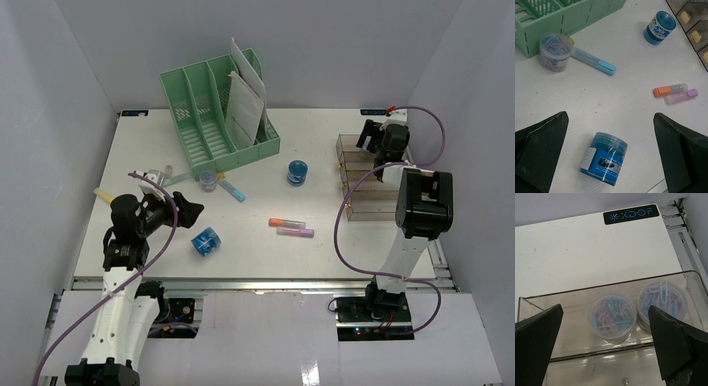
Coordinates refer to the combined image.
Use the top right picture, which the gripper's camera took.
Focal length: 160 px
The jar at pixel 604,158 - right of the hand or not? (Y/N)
N

